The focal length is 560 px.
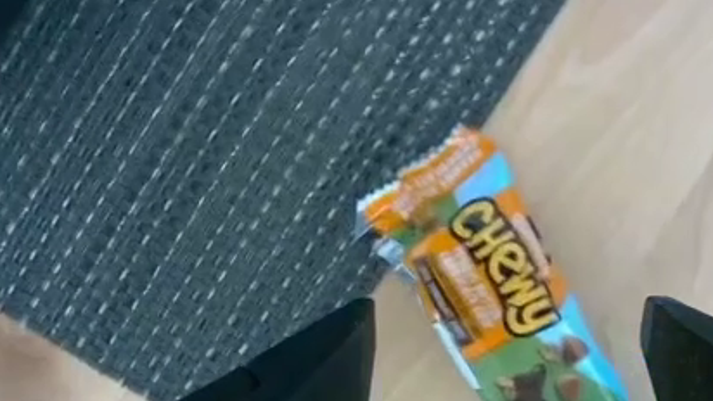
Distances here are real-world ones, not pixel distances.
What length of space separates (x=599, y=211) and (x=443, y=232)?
44 millimetres

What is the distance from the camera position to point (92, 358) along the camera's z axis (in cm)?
15.5

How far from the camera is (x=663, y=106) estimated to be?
13.6 cm

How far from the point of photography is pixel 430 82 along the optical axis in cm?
14.3

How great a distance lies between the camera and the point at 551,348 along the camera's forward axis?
0.407ft

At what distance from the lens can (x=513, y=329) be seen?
0.412 ft

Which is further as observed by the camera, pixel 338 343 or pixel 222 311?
pixel 222 311

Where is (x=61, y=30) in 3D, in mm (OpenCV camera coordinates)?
(-72, -42, 152)

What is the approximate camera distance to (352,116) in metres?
0.145

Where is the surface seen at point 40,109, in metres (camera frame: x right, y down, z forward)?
(-0.078, -0.023, 0.154)

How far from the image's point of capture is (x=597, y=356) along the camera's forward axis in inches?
4.93

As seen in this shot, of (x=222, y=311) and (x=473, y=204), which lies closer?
(x=473, y=204)

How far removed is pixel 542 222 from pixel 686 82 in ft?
0.172

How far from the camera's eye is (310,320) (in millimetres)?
148

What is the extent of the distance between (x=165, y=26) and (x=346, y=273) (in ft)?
0.252

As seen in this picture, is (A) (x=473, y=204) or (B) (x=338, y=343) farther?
(A) (x=473, y=204)

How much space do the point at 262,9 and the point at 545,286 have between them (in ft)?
0.320

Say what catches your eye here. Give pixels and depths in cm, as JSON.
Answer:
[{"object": "dark woven mat", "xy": [211, 114], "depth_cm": 14.9}]
